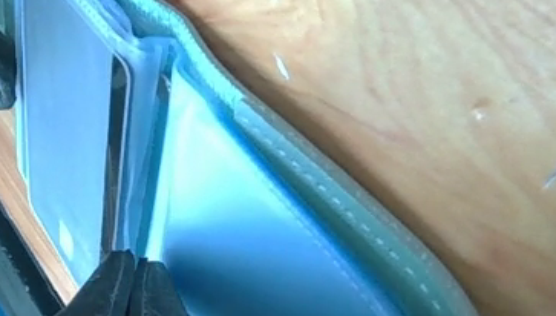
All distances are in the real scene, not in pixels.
dist pixel 17,49 to pixel 153,184?

Measured in 3D, the distance from pixel 17,49 to pixel 153,184 is 7.2 cm.

How far is pixel 161,253 to pixel 28,94?

The distance of pixel 161,253 from pixel 28,94 is about 6.8 cm.

How far away from the viewer does pixel 161,253 sit?

In camera coordinates, pixel 161,253 has a depth of 14.3 cm.

How far off is pixel 493,293 from whoever took this picture?

Pixel 493,293 sits 9.1 cm from the camera.

